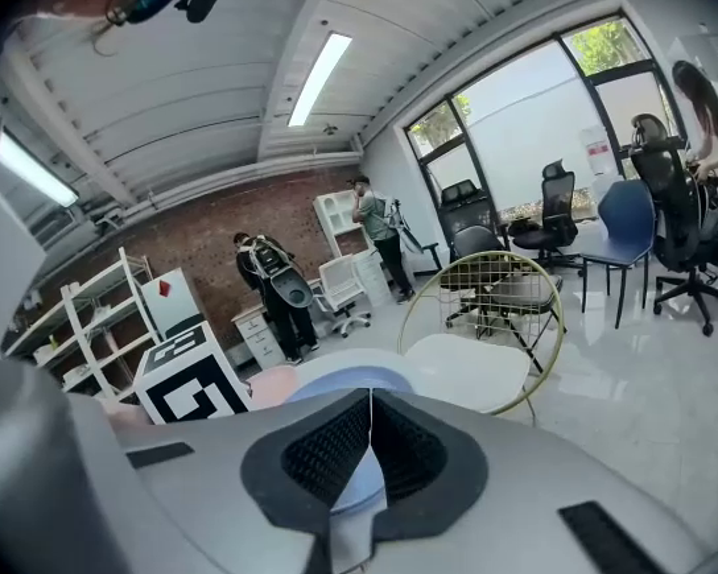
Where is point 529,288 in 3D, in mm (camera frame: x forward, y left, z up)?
(823, -871, -3)

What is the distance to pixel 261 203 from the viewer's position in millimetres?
2784

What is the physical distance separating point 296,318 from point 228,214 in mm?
1859

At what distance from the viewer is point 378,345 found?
1857mm

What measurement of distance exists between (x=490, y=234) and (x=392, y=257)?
1.458m

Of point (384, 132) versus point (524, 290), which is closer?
point (524, 290)

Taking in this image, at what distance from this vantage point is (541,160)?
5.125ft

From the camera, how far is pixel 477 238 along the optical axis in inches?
41.81

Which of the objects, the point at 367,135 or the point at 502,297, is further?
the point at 367,135

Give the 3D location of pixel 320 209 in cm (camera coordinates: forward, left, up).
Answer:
(307.3, 62.9, 124.3)

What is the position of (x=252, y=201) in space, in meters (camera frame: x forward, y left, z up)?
(2.717, 1.603, 1.286)

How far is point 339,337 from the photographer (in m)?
2.405

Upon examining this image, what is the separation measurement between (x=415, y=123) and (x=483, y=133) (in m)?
1.167

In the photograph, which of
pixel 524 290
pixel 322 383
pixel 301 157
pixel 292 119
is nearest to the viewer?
pixel 322 383

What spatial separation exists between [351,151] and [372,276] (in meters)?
2.522

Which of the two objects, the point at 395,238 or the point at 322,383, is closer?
the point at 322,383

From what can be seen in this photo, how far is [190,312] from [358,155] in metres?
3.442

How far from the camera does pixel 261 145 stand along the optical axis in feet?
7.255

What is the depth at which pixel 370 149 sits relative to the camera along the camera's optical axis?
324.9 centimetres

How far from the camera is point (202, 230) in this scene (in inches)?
93.55

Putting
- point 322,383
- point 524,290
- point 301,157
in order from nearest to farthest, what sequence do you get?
point 322,383 → point 524,290 → point 301,157

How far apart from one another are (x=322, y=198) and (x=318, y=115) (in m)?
1.229

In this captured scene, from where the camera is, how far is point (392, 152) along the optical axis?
293.9 cm
